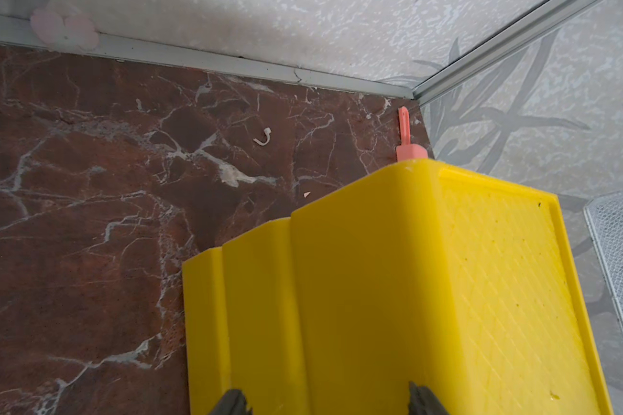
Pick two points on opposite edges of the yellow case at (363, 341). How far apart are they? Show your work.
True span ~ 27.9 cm
Opposite edges: (187, 349), (591, 331)
Span in the image = sqrt((591 - 187)**2 + (349 - 331)**2) = 404 px
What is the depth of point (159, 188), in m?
0.268
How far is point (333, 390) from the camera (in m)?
0.128
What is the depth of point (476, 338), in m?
0.110
